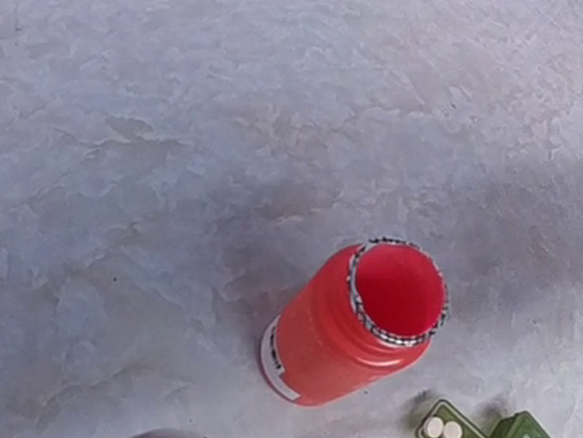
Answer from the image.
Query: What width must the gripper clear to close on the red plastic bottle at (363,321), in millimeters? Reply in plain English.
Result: The red plastic bottle at (363,321) has a width of 49 mm.
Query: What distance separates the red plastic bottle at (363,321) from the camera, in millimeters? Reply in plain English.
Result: The red plastic bottle at (363,321) has a depth from the camera of 181 mm.
